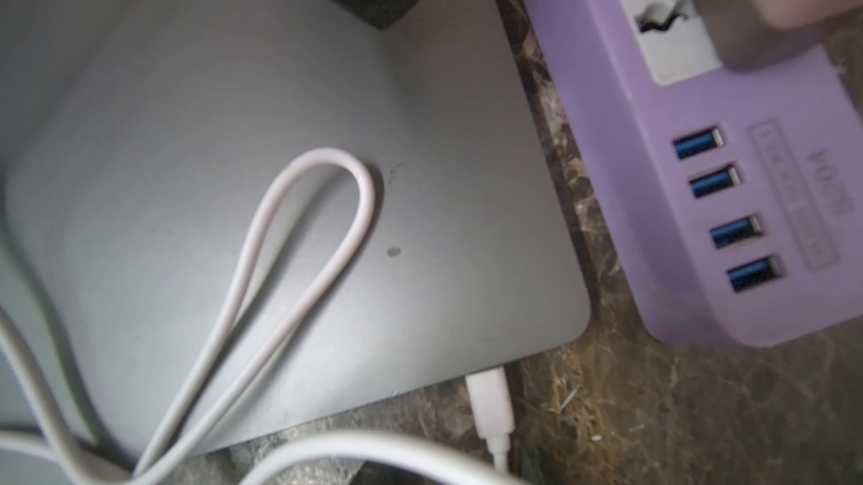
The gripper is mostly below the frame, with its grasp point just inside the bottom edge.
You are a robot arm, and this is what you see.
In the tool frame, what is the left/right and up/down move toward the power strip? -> Right 7.0 cm, then up 6.4 cm
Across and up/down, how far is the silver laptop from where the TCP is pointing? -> Left 9.4 cm, then up 9.0 cm
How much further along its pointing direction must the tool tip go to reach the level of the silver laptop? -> 5.3 cm
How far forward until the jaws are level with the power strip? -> 0.9 cm
